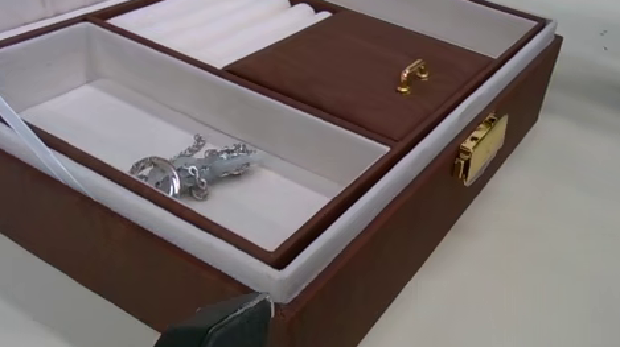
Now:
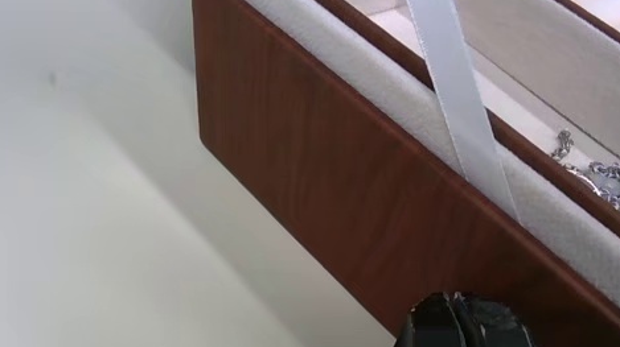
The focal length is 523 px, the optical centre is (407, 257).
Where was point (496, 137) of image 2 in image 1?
[63, 153]
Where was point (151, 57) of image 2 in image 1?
out of view
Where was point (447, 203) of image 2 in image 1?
[59, 198]
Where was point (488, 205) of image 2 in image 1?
[71, 191]
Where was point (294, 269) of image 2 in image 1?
[44, 277]
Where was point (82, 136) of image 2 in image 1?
out of view
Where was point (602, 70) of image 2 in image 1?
[205, 89]
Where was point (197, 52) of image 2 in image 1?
out of view
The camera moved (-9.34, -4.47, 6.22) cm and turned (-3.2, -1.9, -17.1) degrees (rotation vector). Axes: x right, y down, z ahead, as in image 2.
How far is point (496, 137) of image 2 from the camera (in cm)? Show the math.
Match in image 1: (63, 153)
Lens distortion: small
Corrected for the turn = (63, 153) rotated by (3.2, 1.9, 17.1) degrees = (131, 31)
Parallax in x = 131 - 496 = -365 px
Pixels from centre = 131 - 407 = -276 px
Depth = (focal length * move right - pixels from centre * move ahead) / parallax = (523 * (-9.34) - (-276) * 6.22) / (-365) = (-4884.82 - (-1716.72)) / (-365) = -3168.1 / (-365) = 8.7 cm
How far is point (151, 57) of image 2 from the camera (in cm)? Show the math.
Match in image 1: out of view, so can't triangulate
Estimated depth ≈ 16.5 cm
